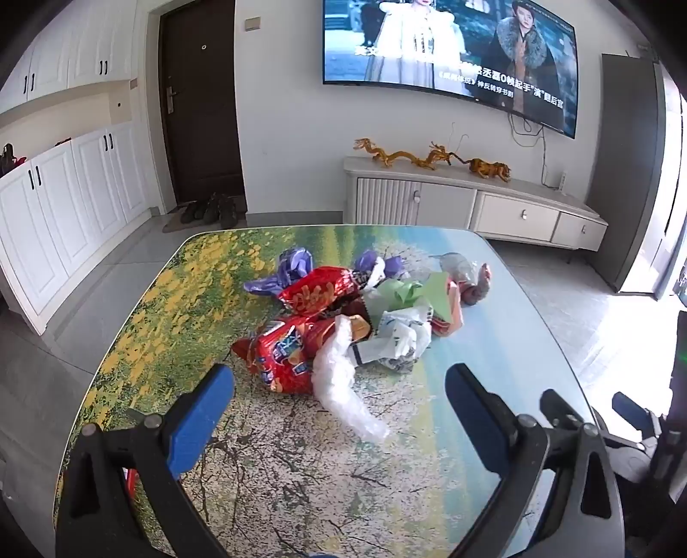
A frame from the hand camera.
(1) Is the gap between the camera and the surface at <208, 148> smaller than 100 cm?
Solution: No.
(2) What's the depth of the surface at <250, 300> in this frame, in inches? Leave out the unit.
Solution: 12.4
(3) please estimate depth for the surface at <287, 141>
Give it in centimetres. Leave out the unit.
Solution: 122.0
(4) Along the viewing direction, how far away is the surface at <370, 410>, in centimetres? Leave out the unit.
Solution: 20.6
